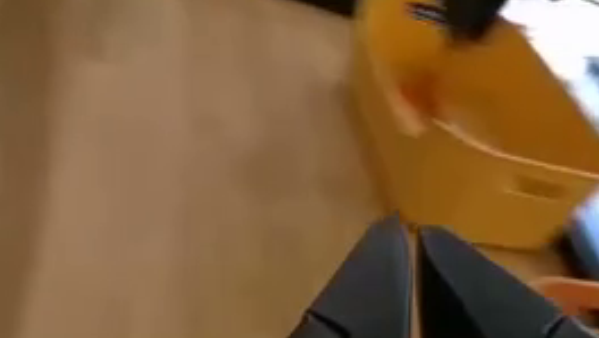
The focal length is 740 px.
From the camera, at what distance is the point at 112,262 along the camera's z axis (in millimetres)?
343

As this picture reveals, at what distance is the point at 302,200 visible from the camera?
1.407 ft

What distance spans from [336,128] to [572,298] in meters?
0.218

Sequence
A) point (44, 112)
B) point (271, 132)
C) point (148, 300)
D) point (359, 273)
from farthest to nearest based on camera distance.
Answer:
point (271, 132)
point (44, 112)
point (148, 300)
point (359, 273)

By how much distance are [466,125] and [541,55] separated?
8.0cm

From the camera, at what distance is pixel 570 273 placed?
0.474m

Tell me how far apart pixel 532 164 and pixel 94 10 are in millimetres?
300

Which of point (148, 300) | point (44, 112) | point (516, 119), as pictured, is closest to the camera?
point (148, 300)

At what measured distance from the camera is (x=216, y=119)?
45.8cm

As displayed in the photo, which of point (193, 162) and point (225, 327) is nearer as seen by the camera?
point (225, 327)

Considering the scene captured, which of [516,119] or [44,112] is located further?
[516,119]

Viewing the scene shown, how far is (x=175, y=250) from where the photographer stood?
14.30 inches

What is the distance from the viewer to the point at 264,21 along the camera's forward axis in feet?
1.903

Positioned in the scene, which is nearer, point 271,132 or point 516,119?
point 271,132

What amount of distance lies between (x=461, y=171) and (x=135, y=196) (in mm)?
179

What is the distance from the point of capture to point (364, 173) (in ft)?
1.560

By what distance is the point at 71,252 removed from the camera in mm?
338

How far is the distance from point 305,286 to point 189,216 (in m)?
0.069

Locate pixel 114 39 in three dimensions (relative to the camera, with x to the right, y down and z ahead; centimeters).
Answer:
(-11.7, -8.4, 47.9)

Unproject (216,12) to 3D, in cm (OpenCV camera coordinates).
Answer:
(-6.1, -12.0, 55.9)

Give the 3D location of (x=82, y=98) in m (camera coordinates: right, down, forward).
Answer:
(-0.120, -0.040, 0.421)

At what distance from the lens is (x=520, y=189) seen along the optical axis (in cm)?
42.8

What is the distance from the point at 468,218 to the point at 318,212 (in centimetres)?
9.3
